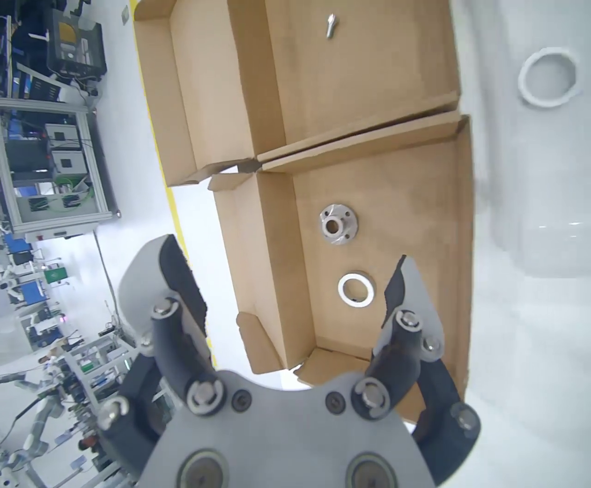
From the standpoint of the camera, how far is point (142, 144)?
1811mm

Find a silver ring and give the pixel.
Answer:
(355, 289)

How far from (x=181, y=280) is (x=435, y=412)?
105 mm

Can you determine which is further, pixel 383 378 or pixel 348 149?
pixel 348 149

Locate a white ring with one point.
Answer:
(548, 76)

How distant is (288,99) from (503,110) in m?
0.242

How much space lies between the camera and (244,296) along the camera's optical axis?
20.43 inches

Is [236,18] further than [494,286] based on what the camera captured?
Yes

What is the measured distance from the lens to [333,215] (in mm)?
285

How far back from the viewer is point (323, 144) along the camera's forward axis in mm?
227

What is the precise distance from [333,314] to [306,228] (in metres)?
0.142

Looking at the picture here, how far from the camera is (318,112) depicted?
0.919 ft

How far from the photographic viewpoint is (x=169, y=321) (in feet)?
0.240

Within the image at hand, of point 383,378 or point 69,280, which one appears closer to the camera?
point 383,378

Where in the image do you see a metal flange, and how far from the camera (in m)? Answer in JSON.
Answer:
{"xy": [338, 223], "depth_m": 0.283}

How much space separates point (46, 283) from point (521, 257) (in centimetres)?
786.9

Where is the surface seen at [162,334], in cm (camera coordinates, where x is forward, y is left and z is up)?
(7.1, 4.1, -2.9)

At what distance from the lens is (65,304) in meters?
5.177

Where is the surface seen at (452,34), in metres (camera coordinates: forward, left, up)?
(0.151, -0.125, 0.162)

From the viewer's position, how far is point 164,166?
0.412 meters
